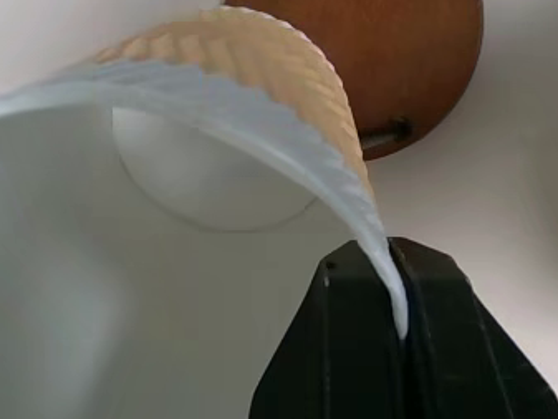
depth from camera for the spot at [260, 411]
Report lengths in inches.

Somewhere near 2.5 in.

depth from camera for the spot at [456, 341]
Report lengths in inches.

Somewhere near 2.6 in.

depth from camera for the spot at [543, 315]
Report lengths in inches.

Somewhere near 10.0 in.

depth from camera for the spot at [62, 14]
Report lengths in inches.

Somewhere near 11.8 in.

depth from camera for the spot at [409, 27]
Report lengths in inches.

Somewhere near 9.5 in.

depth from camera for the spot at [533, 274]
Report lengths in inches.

Somewhere near 9.9 in.

